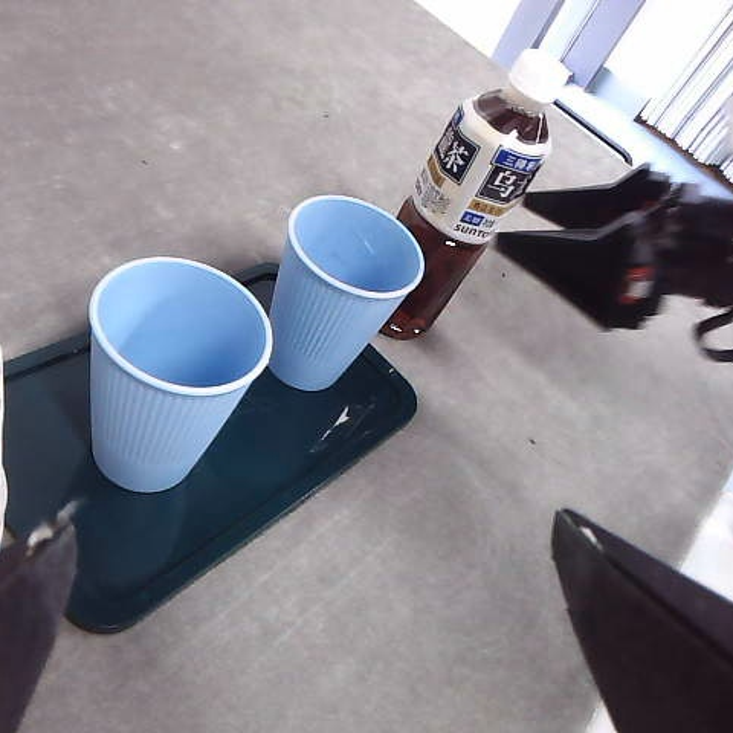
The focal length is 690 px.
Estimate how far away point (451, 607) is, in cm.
40.5
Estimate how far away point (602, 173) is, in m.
0.851
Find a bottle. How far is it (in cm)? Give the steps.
Position in the image: (492, 148)
Opposite edges: (424, 168), (502, 216)
Apparent size = √((502 − 424)² + (216 − 168)²) = 92 px
True size ≈ 6.0 cm
Distance from the camera = focal length × true size ÷ apparent size = 690 × 6.0 ÷ 92 = 45.0 cm
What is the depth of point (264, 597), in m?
0.369
